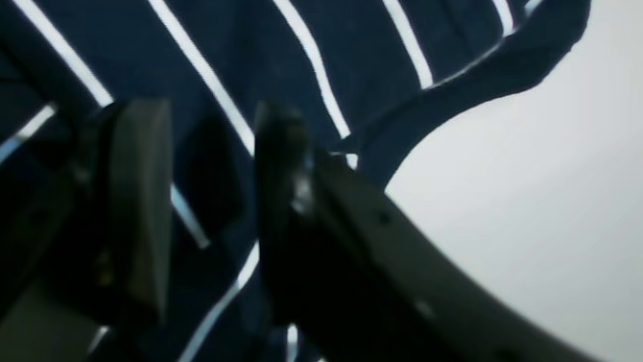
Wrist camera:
In this image, the point at (501, 76) is behind the point at (284, 135) by roughly 10.7cm.
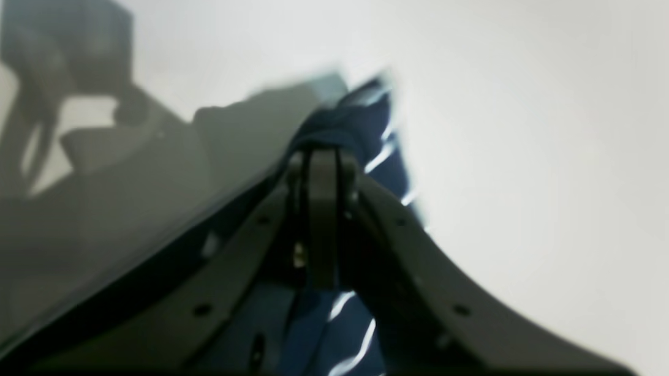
In this image, the point at (513, 220) is behind the point at (213, 174) by roughly 4.7cm.
